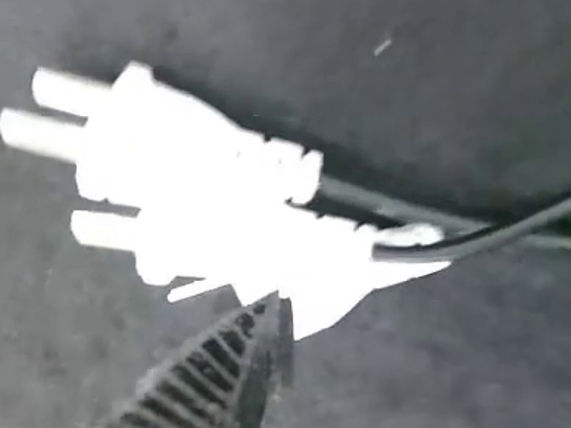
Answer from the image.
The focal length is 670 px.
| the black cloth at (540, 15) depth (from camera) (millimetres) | 110 |
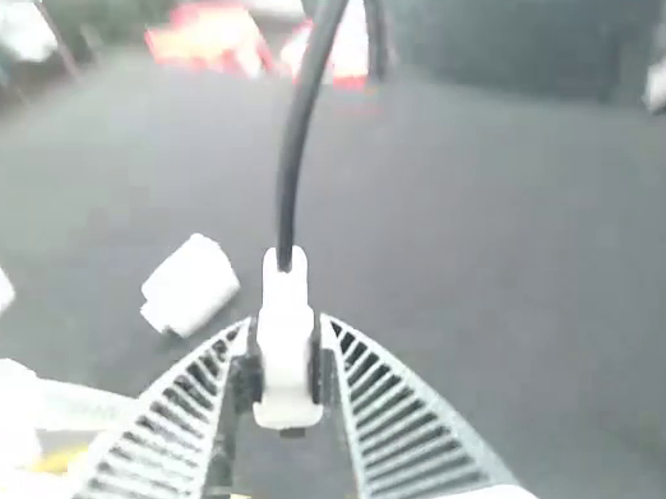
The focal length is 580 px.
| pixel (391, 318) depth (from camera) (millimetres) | 327 |
